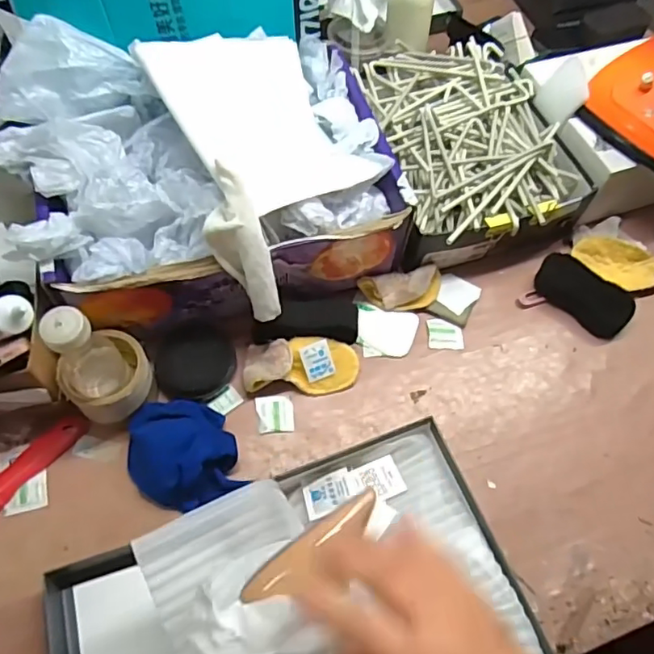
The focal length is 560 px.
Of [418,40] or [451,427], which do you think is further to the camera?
[418,40]

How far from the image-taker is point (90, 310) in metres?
0.586

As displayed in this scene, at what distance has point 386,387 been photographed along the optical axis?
678mm

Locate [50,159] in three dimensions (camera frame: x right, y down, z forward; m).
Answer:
(-0.293, -0.177, 0.593)

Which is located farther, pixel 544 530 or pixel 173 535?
pixel 544 530

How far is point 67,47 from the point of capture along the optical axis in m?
0.625

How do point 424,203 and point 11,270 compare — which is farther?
point 424,203

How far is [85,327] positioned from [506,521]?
47.7 cm

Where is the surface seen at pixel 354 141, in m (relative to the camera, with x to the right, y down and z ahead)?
(0.033, -0.222, 0.671)

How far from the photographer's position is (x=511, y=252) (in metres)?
0.818

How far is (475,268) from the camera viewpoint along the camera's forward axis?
83.3 centimetres

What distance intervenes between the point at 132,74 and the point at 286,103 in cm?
18.5

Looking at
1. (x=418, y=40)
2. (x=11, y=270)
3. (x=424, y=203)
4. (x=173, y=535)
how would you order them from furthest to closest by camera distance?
(x=418, y=40)
(x=424, y=203)
(x=11, y=270)
(x=173, y=535)

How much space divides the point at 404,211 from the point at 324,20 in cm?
38.7

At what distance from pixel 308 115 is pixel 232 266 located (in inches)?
9.31

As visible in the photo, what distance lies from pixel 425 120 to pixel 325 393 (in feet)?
1.208

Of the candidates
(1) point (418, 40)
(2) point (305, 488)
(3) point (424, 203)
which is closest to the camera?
(2) point (305, 488)

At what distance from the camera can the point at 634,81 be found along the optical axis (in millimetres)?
707

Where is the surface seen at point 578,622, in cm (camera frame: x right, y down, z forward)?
(25.2, 29.6, 56.1)

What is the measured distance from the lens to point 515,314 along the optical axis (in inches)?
29.05

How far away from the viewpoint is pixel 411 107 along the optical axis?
76.5cm

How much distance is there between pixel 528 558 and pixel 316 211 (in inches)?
16.89

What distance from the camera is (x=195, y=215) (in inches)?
23.18
